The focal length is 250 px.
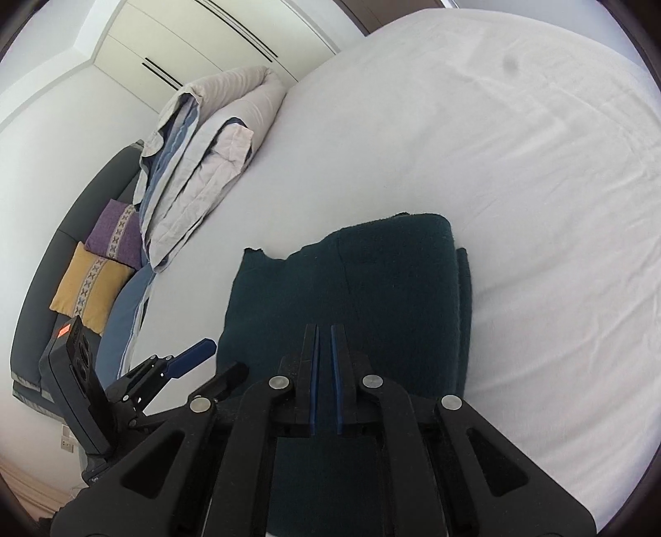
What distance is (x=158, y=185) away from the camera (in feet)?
2.168

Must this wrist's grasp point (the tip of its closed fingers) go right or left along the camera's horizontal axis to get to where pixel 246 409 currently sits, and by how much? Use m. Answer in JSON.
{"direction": "left", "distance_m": 0.023}

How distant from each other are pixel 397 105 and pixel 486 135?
0.524 feet

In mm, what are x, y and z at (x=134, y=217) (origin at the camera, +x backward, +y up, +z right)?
(-1195, 304, -1110)

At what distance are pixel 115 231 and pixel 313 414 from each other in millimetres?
1624

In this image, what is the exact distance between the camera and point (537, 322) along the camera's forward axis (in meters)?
0.099

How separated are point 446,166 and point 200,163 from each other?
2.129 ft

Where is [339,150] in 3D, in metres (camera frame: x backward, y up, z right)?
(-0.307, 0.153, 0.023)

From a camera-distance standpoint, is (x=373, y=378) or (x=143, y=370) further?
(x=143, y=370)

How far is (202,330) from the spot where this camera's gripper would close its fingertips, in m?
0.264

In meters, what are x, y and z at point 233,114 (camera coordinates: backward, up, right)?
(-0.529, 0.389, -0.223)

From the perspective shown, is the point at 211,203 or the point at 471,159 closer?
the point at 471,159

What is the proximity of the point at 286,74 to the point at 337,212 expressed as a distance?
2309mm

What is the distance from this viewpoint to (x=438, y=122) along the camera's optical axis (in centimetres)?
20.3

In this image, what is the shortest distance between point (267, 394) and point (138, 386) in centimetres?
21.2

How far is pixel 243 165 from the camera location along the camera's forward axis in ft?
1.963

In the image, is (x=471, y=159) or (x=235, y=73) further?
(x=235, y=73)

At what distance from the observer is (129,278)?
1124 mm

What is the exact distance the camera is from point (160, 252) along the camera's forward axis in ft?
2.497

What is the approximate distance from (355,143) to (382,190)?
11.7 centimetres

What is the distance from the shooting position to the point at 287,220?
0.302m

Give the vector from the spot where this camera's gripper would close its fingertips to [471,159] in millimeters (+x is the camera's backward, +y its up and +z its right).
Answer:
(-29, 120, 114)

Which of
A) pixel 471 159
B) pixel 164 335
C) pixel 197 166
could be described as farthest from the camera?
pixel 197 166

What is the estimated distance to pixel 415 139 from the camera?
0.703ft

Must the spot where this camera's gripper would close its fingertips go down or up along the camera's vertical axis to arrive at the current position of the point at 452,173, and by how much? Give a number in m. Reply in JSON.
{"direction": "up", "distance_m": 0.109}

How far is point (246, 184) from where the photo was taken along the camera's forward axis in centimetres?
52.4

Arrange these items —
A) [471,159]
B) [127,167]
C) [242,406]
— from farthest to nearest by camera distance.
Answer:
[127,167]
[471,159]
[242,406]
